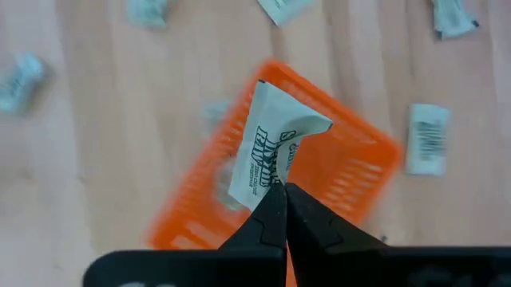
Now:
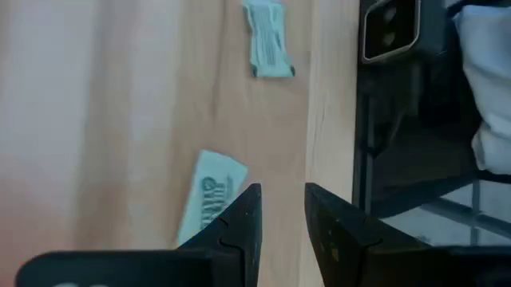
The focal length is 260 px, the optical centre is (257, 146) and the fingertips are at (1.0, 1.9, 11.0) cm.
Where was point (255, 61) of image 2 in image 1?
[439, 27]
